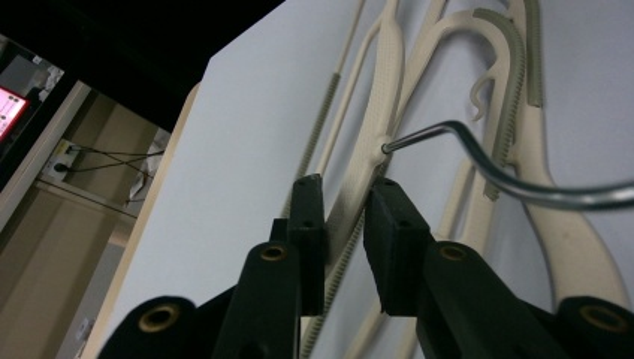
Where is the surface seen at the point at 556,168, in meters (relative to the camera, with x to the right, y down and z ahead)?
(0.104, -0.005, 0.138)

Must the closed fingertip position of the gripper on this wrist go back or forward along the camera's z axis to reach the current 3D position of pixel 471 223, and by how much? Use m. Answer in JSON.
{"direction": "forward", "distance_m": 0.035}

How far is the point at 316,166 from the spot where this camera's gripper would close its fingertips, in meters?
0.129

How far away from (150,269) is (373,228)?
0.316 meters

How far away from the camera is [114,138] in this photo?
1.478 metres

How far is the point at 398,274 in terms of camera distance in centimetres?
7.8

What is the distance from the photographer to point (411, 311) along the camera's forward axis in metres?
0.081

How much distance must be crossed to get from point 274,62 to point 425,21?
0.611ft

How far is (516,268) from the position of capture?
5.16 inches

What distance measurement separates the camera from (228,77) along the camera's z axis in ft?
1.423

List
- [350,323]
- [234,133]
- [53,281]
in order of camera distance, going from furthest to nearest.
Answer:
1. [53,281]
2. [234,133]
3. [350,323]

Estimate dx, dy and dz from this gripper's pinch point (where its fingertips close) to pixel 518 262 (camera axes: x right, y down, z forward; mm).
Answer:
(72, 28, 19)

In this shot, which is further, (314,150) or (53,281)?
(53,281)

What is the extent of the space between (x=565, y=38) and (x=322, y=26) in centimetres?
22.4

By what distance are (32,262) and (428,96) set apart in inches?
61.45

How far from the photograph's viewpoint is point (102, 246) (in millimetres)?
1391

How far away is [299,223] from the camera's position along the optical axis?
81 millimetres

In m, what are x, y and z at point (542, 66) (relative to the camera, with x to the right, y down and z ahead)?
(0.115, -0.057, 0.163)

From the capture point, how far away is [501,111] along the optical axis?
15.8 cm

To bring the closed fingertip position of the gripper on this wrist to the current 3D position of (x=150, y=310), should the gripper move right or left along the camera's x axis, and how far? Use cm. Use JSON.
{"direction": "left", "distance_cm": 4.0}

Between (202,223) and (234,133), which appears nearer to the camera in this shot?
(202,223)

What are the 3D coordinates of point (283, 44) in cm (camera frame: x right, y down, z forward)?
(-3.7, -15.5, 37.1)

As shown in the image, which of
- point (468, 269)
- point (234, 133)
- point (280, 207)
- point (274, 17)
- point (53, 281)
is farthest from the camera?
point (53, 281)

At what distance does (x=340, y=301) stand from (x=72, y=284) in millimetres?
1540

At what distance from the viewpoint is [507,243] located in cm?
13.7

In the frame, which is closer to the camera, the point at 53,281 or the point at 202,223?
the point at 202,223

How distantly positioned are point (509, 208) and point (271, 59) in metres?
0.307
